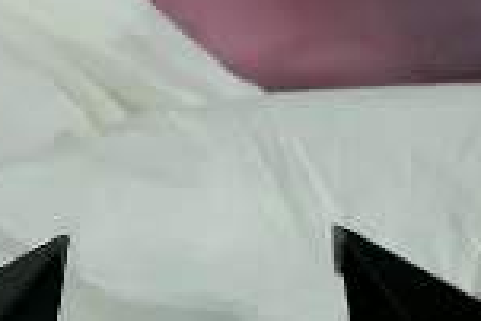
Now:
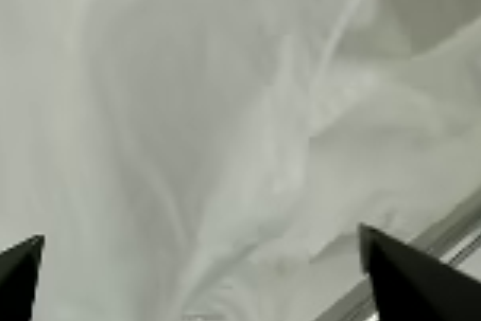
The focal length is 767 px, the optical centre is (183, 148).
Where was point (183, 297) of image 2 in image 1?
out of view
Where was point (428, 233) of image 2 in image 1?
out of view
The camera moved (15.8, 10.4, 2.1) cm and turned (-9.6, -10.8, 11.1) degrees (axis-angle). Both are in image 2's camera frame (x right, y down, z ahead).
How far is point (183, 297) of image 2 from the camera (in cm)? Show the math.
In image 1: out of view, so can't triangulate
Depth by eye ≈ 36.4 cm
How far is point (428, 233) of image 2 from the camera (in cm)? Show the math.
In image 1: out of view, so can't triangulate
Depth by eye ≈ 49.5 cm
